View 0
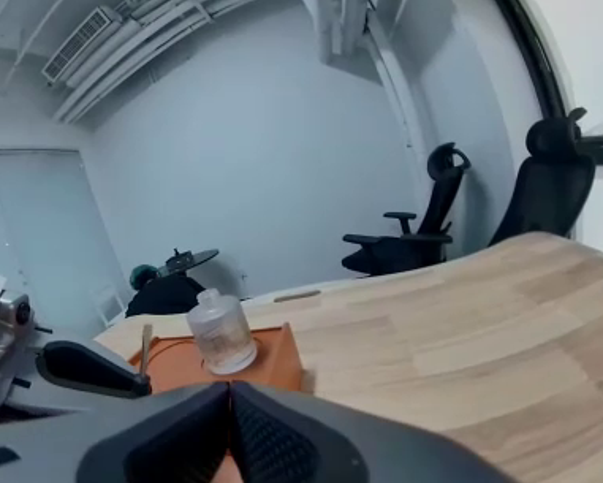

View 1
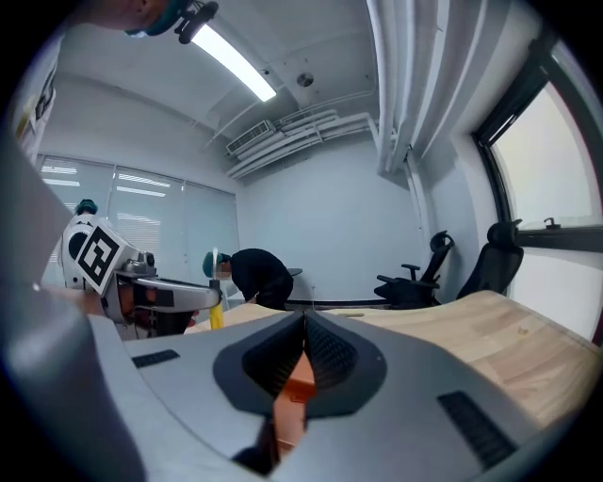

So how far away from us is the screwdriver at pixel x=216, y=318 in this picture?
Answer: 0.16 m
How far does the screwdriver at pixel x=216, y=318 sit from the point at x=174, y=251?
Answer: 2.26 m
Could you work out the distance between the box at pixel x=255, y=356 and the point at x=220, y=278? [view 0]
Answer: 2.16 m
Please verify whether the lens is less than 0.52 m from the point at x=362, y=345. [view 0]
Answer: yes
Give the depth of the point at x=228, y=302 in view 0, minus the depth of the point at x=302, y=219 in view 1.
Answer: -2.08 m
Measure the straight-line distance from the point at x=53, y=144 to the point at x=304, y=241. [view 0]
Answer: 2.76 m
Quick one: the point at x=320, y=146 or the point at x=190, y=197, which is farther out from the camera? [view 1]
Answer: the point at x=320, y=146
